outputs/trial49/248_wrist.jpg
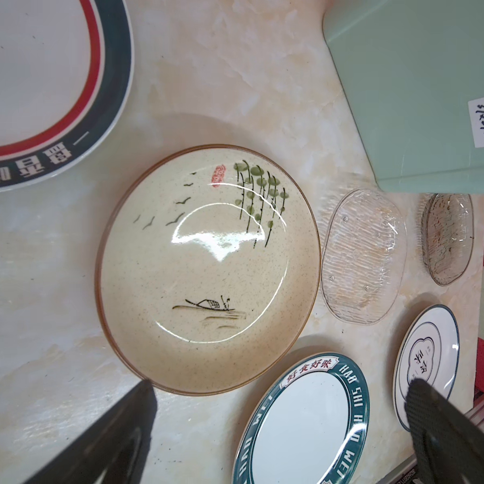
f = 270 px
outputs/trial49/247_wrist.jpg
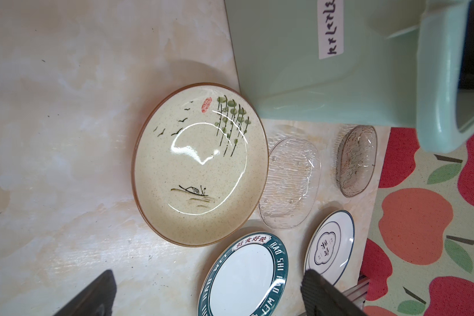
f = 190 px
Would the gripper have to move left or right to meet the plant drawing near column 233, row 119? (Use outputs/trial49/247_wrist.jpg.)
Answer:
right
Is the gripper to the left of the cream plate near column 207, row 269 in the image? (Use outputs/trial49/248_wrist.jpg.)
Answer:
no
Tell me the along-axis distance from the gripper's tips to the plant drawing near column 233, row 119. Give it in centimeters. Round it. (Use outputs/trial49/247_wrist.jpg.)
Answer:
19
